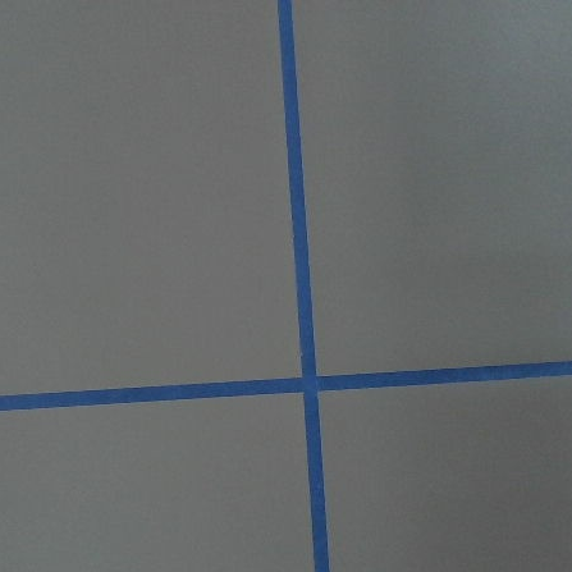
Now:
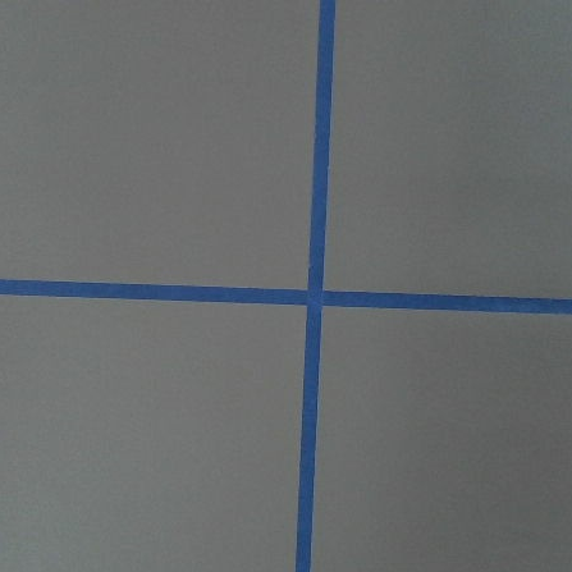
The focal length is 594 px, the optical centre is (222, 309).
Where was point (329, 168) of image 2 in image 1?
[309, 262]
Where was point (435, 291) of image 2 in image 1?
[423, 367]
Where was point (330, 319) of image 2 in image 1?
[327, 403]
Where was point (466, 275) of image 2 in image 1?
[449, 349]
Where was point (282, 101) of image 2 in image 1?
[259, 206]
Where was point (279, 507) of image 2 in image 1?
out of view
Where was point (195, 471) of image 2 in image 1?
[210, 570]
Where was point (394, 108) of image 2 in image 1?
[363, 203]
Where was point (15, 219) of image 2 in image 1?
[16, 336]
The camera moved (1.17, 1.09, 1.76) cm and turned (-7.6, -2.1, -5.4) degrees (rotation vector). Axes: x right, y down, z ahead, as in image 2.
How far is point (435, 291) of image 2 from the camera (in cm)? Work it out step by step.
Same point in image 1: (423, 367)
Lens distortion: small
With the camera's turn undone = (423, 367) rotated by (7.6, 2.1, 5.4) degrees = (444, 308)
Parallax in y = 308 - 291 = 17 px
Pixels from centre = 308 - 309 = -1 px
Depth = (focal length * move down - pixels from centre * move ahead) / parallax = (594 * 1.09 - (-1) * 1.76) / 17 = (647.46 - (-1.76)) / 17 = 649.22 / 17 = 38.2 cm
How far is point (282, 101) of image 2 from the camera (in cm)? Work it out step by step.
Same point in image 1: (259, 206)
Lens distortion: small
With the camera's turn undone = (259, 206) rotated by (7.6, 2.1, 5.4) degrees = (296, 127)
Parallax in y = 127 - 101 = 26 px
Pixels from centre = 127 - 309 = -182 px
Depth = (focal length * move down - pixels from centre * move ahead) / parallax = (594 * 1.09 - (-182) * 1.76) / 26 = (647.46 - (-320.32)) / 26 = 967.78 / 26 = 37.2 cm
